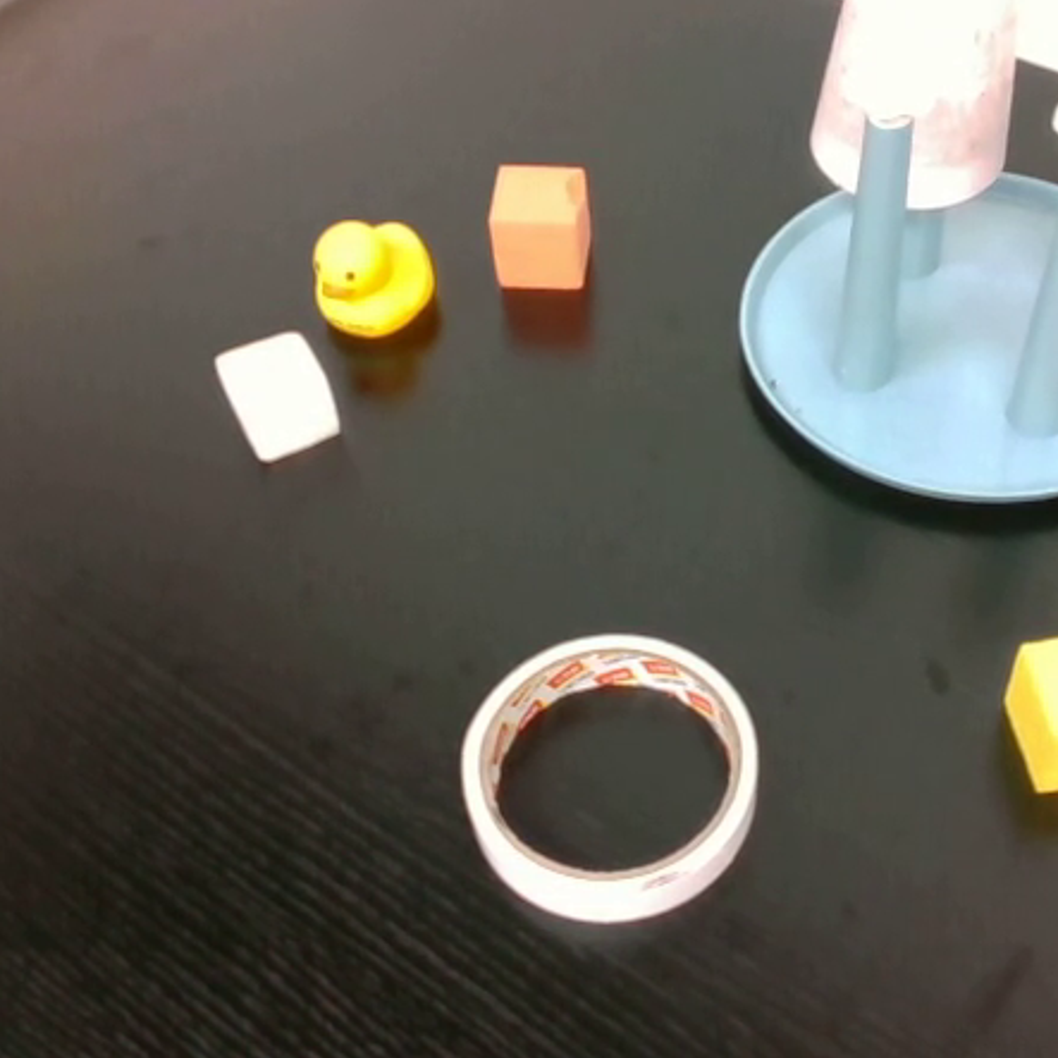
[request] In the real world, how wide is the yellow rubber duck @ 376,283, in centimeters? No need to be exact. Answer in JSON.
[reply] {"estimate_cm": 5}
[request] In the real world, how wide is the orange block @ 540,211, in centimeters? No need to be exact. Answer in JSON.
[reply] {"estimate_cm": 4}
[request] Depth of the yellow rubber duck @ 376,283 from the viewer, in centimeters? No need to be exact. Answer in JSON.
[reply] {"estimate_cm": 60}
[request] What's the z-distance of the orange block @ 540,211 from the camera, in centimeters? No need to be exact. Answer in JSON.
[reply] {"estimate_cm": 62}
